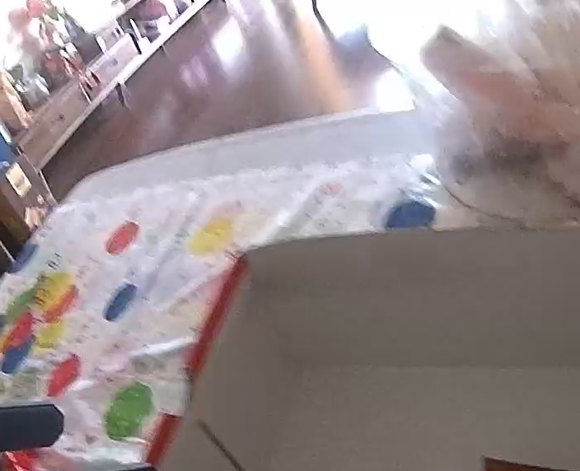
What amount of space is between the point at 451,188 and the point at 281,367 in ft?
0.744

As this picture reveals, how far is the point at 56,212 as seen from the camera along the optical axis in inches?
31.49

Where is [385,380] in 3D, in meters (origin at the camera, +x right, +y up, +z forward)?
(0.062, -0.094, 0.389)

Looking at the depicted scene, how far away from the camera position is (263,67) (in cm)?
312.9

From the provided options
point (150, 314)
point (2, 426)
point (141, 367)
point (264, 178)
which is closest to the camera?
point (2, 426)

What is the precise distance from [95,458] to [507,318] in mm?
318

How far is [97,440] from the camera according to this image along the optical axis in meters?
0.450

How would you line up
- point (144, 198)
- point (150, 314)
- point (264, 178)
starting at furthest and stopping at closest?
point (144, 198) > point (264, 178) > point (150, 314)

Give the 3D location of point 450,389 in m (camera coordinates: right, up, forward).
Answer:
(0.100, -0.095, 0.366)

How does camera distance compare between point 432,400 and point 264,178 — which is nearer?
point 432,400

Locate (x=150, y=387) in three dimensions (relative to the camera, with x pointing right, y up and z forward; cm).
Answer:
(-11.3, -11.6, 47.1)

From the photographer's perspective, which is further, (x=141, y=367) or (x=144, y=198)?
(x=144, y=198)

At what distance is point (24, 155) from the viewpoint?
8.434 ft

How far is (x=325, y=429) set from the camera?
0.377 metres

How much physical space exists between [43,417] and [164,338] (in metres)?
0.290

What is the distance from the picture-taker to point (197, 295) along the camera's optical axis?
0.538 m

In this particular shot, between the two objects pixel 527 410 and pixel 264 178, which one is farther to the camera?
pixel 264 178

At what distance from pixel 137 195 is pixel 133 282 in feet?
0.554

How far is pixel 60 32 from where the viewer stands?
123.08 inches

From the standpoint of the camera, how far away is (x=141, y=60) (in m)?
3.494

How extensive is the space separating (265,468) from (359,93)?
2.315m

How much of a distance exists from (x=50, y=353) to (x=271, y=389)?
28.2 centimetres

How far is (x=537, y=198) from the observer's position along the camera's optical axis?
1.527ft
